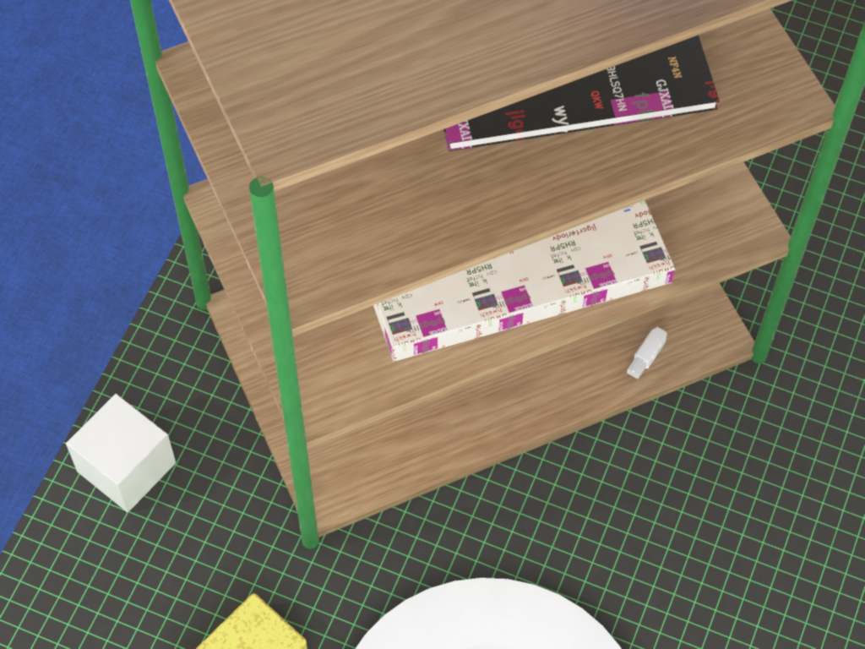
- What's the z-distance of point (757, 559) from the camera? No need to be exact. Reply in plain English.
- Point (757, 559) lies at roughly 1.6 metres from the camera.
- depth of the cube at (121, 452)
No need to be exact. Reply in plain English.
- In camera coordinates, the cube at (121, 452) has a depth of 1.5 metres.
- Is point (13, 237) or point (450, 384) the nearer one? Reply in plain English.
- Between point (13, 237) and point (450, 384), the one that comes first in depth is point (450, 384).
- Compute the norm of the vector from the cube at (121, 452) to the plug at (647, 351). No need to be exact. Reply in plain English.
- The straight-line distance between the cube at (121, 452) and the plug at (647, 351) is 0.5 metres.
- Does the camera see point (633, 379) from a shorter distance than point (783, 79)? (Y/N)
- N
